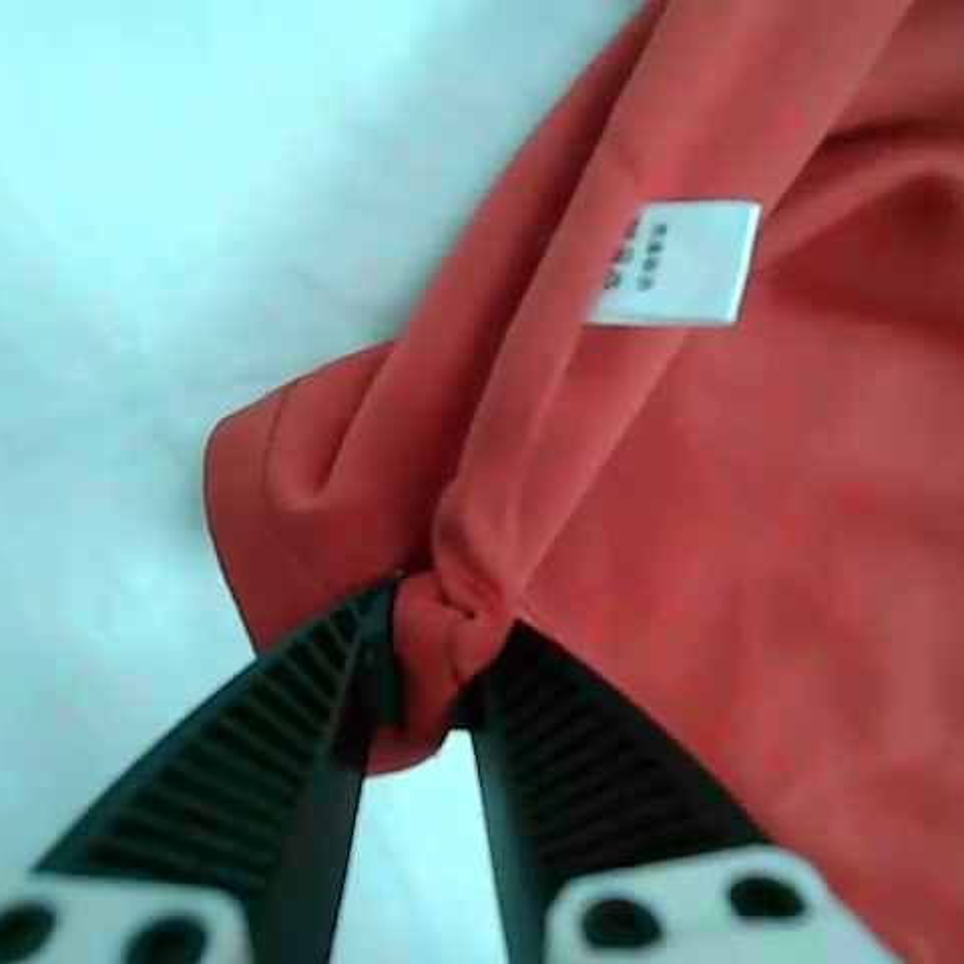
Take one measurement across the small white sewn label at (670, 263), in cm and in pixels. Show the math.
Physical span ≈ 1.9 cm
Opposite edges: (611, 263), (750, 263)
Span in pixels = 750 - 611 = 139 px
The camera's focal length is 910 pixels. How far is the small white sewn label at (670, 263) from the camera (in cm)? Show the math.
Distance from the camera = focal length · physical span / span in pixels = 910 · 1.9 / 139 = 12.4 cm
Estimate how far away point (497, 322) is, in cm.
13.1
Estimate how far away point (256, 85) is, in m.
0.131
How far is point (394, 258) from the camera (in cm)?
14.4
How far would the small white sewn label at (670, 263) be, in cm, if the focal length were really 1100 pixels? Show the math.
Distance from the camera = focal length · physical span / span in pixels = 1100 · 1.9 / 139 = 15.0 cm
